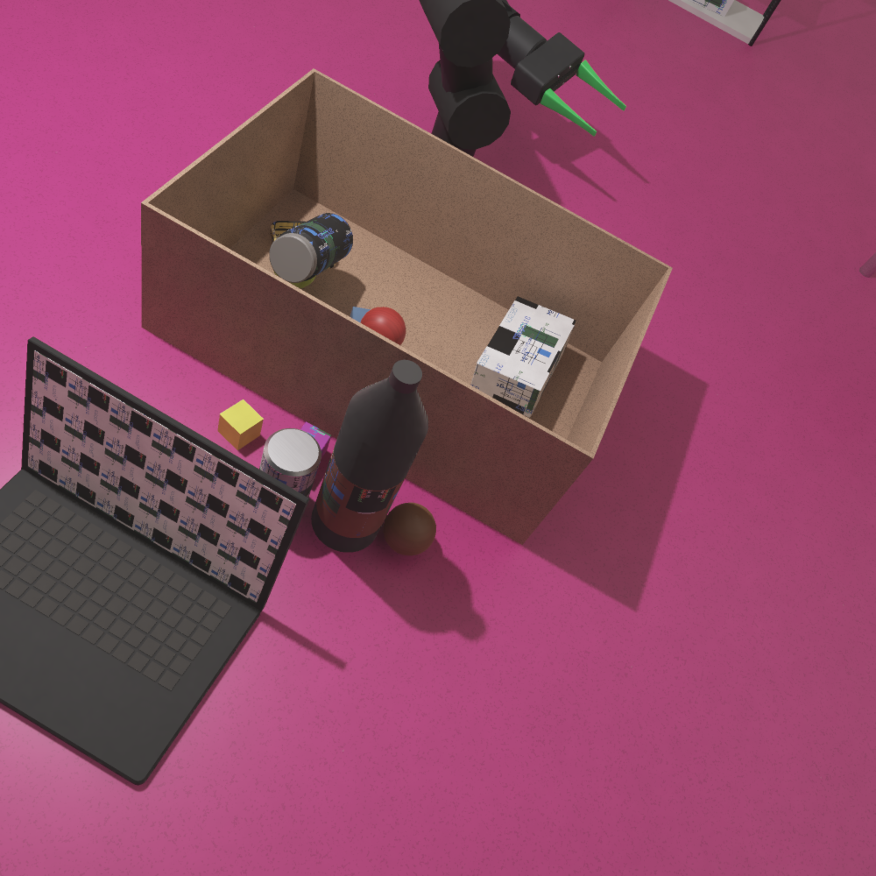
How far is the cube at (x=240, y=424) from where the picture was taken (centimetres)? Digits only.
102.4

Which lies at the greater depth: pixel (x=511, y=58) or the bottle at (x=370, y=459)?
pixel (x=511, y=58)

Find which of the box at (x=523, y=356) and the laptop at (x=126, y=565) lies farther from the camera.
box

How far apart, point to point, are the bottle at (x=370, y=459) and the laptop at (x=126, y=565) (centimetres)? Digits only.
31.2

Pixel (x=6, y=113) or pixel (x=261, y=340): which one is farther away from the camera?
pixel (x=6, y=113)

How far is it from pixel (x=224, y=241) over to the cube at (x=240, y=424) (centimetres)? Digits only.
33.6

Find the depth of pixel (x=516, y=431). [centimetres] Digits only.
94.1

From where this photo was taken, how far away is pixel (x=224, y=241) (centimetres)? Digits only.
120.4

